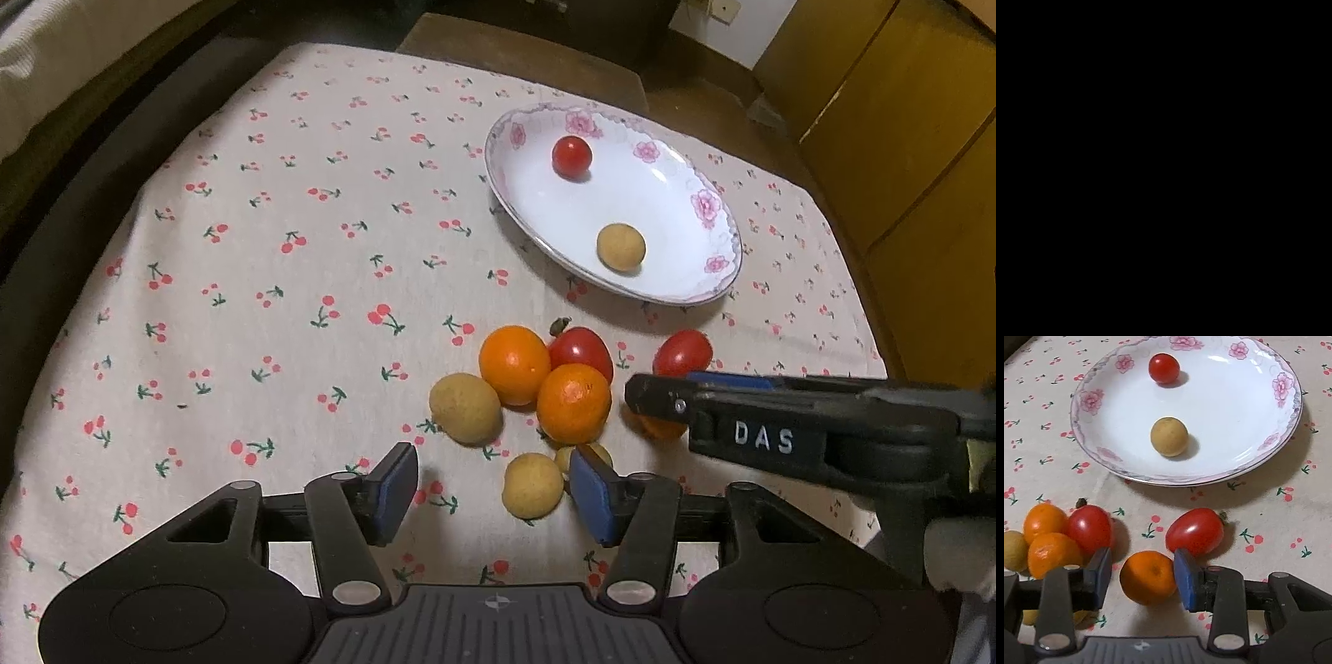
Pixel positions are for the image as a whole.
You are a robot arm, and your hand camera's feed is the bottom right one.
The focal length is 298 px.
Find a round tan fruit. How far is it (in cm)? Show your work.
Position in the image: (1169, 437)
Edge pixels: (1166, 417), (1173, 457)
Size in pixels = √((1173 − 1166)² + (457 − 417)²) = 41 px
True size ≈ 2.9 cm
Distance = focal length × true size / size in pixels = 298 × 2.9 / 41 = 21.1 cm
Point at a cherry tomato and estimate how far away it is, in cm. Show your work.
Position in the image: (1163, 368)
Edge pixels: (1148, 368), (1180, 371)
Size in pixels = √((1180 − 1148)² + (371 − 368)²) = 32 px
True size ≈ 2.9 cm
Distance = focal length × true size / size in pixels = 298 × 2.9 / 32 = 27.0 cm
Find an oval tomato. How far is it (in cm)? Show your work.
Position in the image: (1194, 530)
Edge pixels: (1166, 532), (1224, 532)
Size in pixels = 1224 − 1166 = 58 px
True size ≈ 3.4 cm
Distance = focal length × true size / size in pixels = 298 × 3.4 / 58 = 17.5 cm
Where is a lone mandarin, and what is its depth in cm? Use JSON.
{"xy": [1147, 577], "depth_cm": 13.2}
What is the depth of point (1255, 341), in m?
0.238
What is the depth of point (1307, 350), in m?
0.263
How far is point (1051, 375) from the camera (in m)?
0.335
